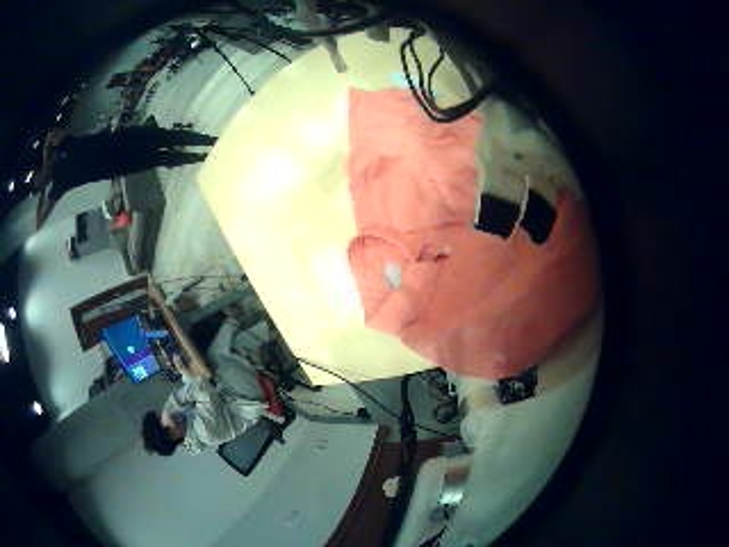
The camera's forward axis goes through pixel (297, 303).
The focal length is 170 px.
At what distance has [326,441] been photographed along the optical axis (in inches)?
56.94

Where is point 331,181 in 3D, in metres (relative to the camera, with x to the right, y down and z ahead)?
(0.061, -0.223, 0.265)

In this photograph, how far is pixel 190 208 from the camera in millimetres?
1692

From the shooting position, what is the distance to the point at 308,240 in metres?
0.34

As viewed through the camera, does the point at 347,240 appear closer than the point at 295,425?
Yes

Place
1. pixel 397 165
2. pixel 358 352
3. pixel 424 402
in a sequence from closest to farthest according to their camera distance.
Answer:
pixel 397 165 < pixel 358 352 < pixel 424 402

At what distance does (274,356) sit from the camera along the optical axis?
1.76 m

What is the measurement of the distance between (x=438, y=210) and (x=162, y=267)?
3887mm

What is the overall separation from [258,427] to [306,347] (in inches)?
47.45

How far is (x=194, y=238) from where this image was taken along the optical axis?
1.84 metres

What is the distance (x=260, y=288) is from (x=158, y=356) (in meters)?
1.86

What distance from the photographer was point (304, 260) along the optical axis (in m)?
0.36

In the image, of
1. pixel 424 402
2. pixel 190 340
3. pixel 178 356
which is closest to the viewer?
pixel 424 402

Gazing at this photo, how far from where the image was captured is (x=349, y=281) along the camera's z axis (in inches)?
12.87

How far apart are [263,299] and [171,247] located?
2769 mm

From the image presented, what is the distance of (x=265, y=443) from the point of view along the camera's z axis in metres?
1.07

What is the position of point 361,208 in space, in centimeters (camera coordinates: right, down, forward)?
(10.9, -16.3, 25.9)

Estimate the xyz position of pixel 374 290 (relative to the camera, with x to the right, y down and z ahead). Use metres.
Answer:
(0.135, -0.022, 0.283)

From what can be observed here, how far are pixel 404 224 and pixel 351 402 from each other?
175.2cm

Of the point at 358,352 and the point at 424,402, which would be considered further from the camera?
the point at 424,402

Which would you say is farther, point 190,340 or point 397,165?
point 190,340

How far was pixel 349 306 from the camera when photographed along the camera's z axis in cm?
34.7

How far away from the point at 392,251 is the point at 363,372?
0.966ft
